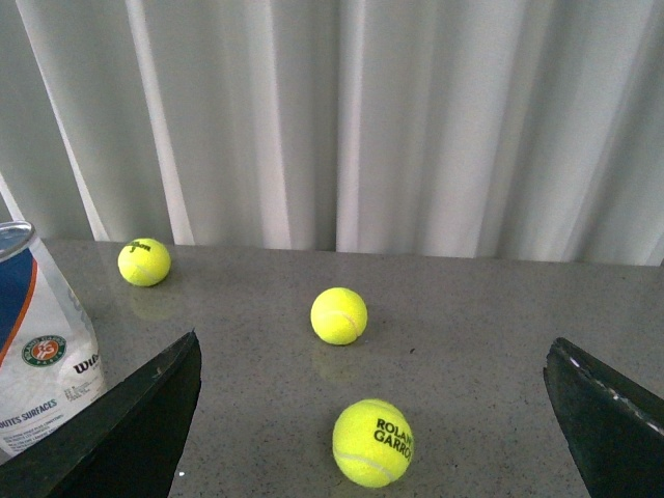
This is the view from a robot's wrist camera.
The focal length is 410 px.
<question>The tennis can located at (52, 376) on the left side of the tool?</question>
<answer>Yes.</answer>
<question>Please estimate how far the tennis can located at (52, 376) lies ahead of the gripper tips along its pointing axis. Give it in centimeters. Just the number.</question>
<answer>12.2</answer>
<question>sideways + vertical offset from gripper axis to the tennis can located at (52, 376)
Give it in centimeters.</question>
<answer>19.8 left / 14.0 down</answer>
